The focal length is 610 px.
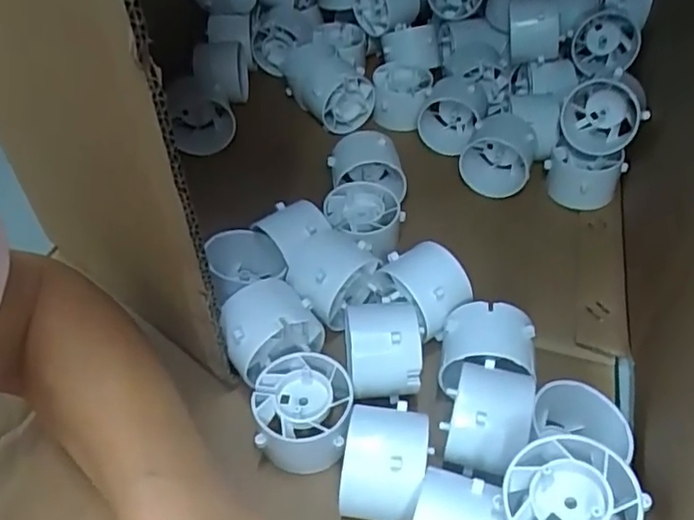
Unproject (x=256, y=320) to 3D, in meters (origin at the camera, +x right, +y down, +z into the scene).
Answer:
(-0.045, 0.030, 0.308)

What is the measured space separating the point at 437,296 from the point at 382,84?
0.713ft

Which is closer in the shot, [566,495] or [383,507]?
[566,495]

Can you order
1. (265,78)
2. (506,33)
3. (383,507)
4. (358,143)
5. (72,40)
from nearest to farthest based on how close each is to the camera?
(72,40), (383,507), (358,143), (506,33), (265,78)

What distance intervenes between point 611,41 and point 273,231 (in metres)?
0.301

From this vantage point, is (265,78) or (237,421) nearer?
(237,421)

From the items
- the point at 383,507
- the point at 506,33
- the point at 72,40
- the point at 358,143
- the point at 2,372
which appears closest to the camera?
the point at 72,40

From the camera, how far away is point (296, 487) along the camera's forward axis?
299mm

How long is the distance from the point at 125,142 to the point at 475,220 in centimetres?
34.7

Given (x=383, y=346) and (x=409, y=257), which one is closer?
(x=383, y=346)

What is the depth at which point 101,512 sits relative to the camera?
0.934 feet

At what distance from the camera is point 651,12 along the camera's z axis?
0.441 meters

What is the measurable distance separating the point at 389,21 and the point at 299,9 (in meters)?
0.094

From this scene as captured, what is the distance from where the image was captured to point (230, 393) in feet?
1.093

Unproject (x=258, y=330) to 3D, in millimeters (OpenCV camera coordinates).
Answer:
(-44, 35, 304)

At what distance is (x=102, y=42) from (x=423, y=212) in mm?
348

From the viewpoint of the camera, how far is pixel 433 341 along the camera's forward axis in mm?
342

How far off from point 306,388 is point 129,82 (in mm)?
164

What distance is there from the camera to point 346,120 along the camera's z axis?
18.91 inches

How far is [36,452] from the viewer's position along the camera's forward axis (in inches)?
12.05

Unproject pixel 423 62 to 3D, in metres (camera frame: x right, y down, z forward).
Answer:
(0.061, -0.157, 0.481)

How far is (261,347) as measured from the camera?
307mm

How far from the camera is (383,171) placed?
42.2cm
